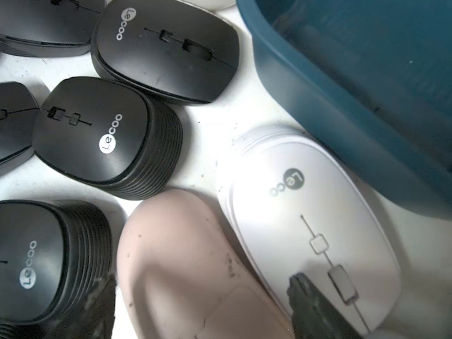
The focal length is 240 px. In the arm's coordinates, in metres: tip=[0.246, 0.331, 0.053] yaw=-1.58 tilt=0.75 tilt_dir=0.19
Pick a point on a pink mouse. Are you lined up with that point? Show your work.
Pink mouse: at (190, 271)
Spot straight below the gripper: (207, 282)
Error right in the image ≈ -0.007 m
Error up in the image ≈ 0.004 m
Image right, in the arm's axes = (cos(yaw), sin(yaw)) = (cos(-1.58), sin(-1.58)) = (-0.009, -1.000)
Image up, in the arm's axes = (-sin(yaw), cos(yaw)) = (1.000, -0.009)
Move = error right × image right + error up × image up = -0.007 × (-0.009, -1.000) + 0.004 × (1.000, -0.009) = (0.004, 0.007) m
Target = tip + move = (0.246, 0.331) + (0.004, 0.007) = (0.250, 0.338) m
Distance to move = √(0.004² + 0.007²) = 0.008 m
Lined up (within 0.02 m)? 0.008 < 0.02, so yes
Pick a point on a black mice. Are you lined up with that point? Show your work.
Black mice: at (164, 47)
Spot straight below the gripper: (207, 282)
Error right in the image ≈ -0.024 m
Error up in the image ≈ 0.110 m
Image right, in the arm's axes = (cos(yaw), sin(yaw)) = (cos(-1.58), sin(-1.58)) = (-0.009, -1.000)
Image up, in the arm's axes = (-sin(yaw), cos(yaw)) = (1.000, -0.009)
Move = error right × image right + error up × image up = -0.024 × (-0.009, -1.000) + 0.110 × (1.000, -0.009) = (0.110, 0.023) m
Target = tip + move = (0.246, 0.331) + (0.110, 0.023) = (0.356, 0.354) m
Distance to move = √(0.110² + 0.023²) = 0.112 m
Lined up (within 0.02 m)? 0.112 ≥ 0.02, so no
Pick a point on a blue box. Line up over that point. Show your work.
Blue box: at (309, 76)
Spot straight below the gripper: (207, 282)
Error right in the image ≈ 0.039 m
Error up in the image ≈ 0.065 m
Image right, in the arm's axes = (cos(yaw), sin(yaw)) = (cos(-1.58), sin(-1.58)) = (-0.009, -1.000)
Image up, in the arm's axes = (-sin(yaw), cos(yaw)) = (1.000, -0.009)
Move = error right × image right + error up × image up = 0.039 × (-0.009, -1.000) + 0.065 × (1.000, -0.009) = (0.065, -0.040) m
Target = tip + move = (0.246, 0.331) + (0.065, -0.040) = (0.311, 0.291) m
Distance to move = √(0.065² + (-0.040)²) = 0.076 m
Lined up to begin with (within 0.02 m)? 0.076 ≥ 0.02, so no
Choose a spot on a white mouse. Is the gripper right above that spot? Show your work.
White mouse: at (309, 219)
Spot straight below the gripper: (207, 282)
Error right in the image ≈ 0.044 m
Error up in the image ≈ 0.024 m
Image right, in the arm's axes = (cos(yaw), sin(yaw)) = (cos(-1.58), sin(-1.58)) = (-0.009, -1.000)
Image up, in the arm's axes = (-sin(yaw), cos(yaw)) = (1.000, -0.009)
Move = error right × image right + error up × image up = 0.044 × (-0.009, -1.000) + 0.024 × (1.000, -0.009) = (0.024, -0.044) m
Target = tip + move = (0.246, 0.331) + (0.024, -0.044) = (0.270, 0.287) m
Distance to move = √(0.024² + (-0.044)²) = 0.050 m
Lined up (within 0.02 m)? 0.050 ≥ 0.02, so no
